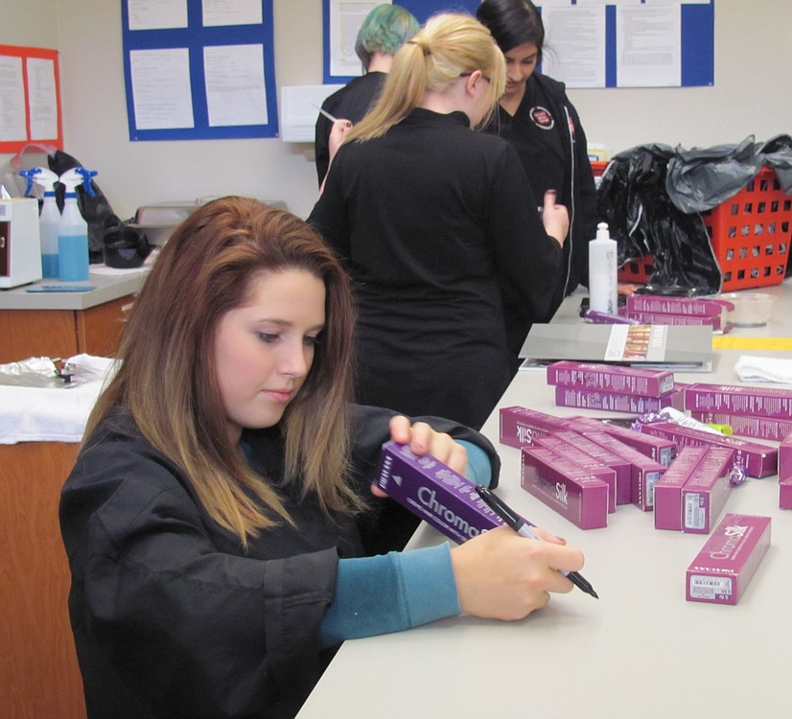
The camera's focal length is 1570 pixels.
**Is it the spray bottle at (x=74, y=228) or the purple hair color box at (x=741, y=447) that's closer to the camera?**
Closer: the purple hair color box

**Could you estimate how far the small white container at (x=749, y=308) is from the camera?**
The depth is 240 centimeters.

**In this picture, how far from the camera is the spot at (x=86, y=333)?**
Its depth is about 275 centimeters.

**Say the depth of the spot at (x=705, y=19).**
Maybe 312 centimeters.

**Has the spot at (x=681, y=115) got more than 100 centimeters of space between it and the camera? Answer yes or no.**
yes

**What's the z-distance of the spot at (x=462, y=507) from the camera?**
It's roughly 156 centimeters from the lens.

